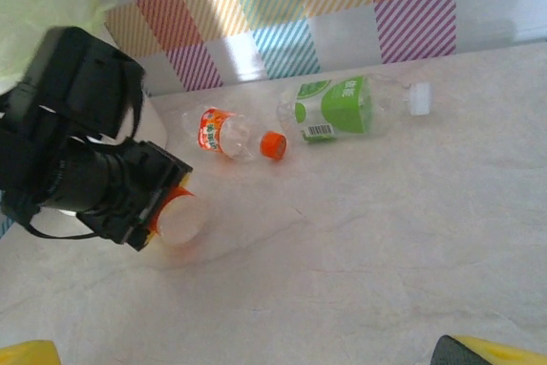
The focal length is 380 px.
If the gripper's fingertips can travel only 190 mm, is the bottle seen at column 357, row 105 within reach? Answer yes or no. no
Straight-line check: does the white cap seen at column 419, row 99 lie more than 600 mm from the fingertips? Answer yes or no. no
